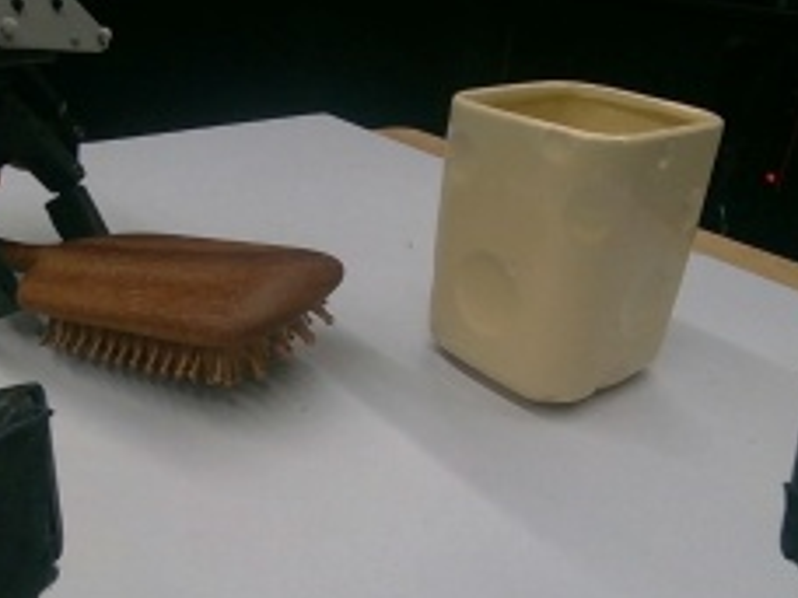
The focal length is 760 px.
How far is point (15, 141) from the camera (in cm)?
34.8
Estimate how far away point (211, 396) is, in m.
0.303
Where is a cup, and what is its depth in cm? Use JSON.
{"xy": [582, 159], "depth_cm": 24.8}
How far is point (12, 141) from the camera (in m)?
0.348
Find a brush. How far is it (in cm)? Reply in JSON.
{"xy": [169, 305], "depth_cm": 27.5}
